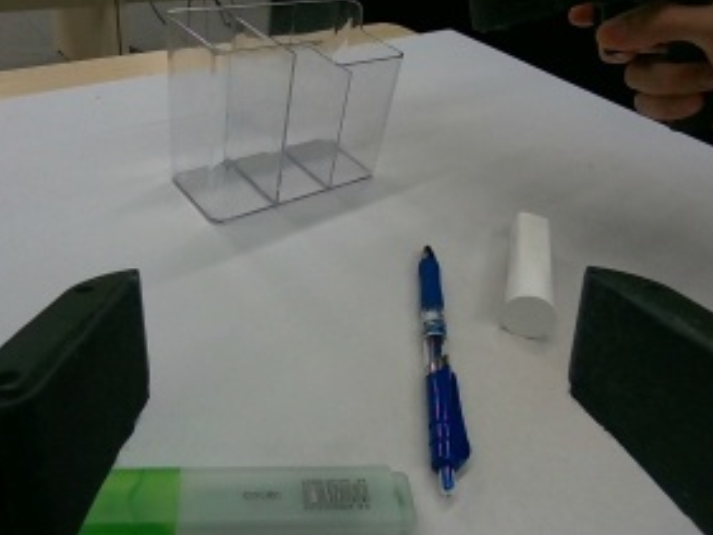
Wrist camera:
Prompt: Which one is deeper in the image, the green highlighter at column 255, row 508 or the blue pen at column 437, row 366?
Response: The more distant is the blue pen.

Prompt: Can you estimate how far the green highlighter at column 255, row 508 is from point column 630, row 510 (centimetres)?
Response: They're about 14.8 centimetres apart.

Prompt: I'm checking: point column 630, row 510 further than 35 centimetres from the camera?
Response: no

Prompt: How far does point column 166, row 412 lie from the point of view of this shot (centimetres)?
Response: 21.4 centimetres.

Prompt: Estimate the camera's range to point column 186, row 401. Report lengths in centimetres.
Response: Roughly 21.9 centimetres.

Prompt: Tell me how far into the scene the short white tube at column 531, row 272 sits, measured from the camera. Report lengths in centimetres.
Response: Maybe 29.2 centimetres.

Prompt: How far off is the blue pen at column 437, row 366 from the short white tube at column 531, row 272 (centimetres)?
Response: I get 8.0 centimetres.

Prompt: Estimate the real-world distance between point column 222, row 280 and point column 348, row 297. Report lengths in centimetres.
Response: Somewhere around 6.6 centimetres.

